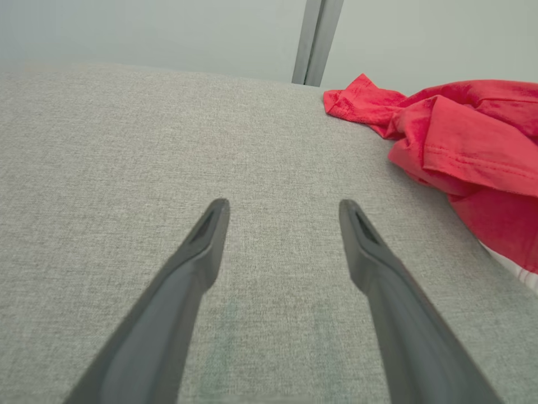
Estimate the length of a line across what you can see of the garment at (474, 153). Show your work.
True size ~ 10.9 cm
Opposite edges: (442, 192), (536, 83)
Apparent size = sqrt((536 - 442)**2 + (192 - 83)**2) = 144 px
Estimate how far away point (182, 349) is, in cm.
6.7
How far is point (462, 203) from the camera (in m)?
0.205
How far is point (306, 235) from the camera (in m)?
0.183
